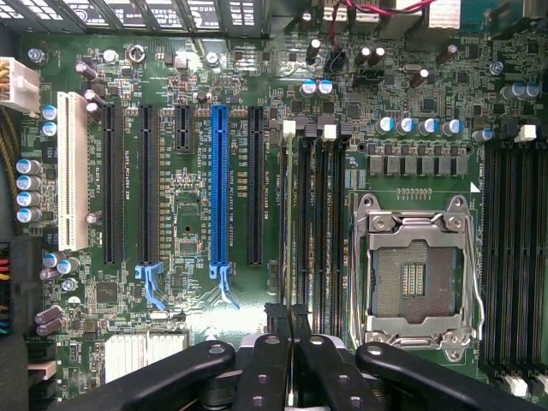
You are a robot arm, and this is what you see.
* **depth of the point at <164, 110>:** 19.7 centimeters
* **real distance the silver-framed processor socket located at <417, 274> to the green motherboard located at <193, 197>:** 14.3 centimeters
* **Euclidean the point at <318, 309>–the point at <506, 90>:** 17.7 centimeters
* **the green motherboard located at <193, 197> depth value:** 20.0 centimeters
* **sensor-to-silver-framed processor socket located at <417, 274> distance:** 20.4 centimeters
